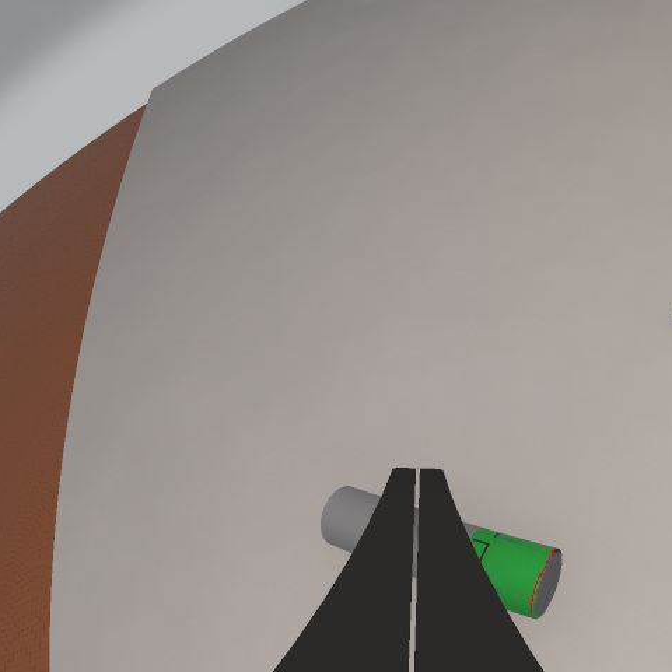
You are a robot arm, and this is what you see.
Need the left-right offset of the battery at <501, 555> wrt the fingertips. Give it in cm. right: 2.0 centimeters
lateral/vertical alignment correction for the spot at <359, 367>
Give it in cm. left: 2.3 centimeters / up: 0.6 centimeters
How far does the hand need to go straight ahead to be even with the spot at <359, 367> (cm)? 6.5 centimeters
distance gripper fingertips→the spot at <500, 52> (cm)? 31.1 centimeters
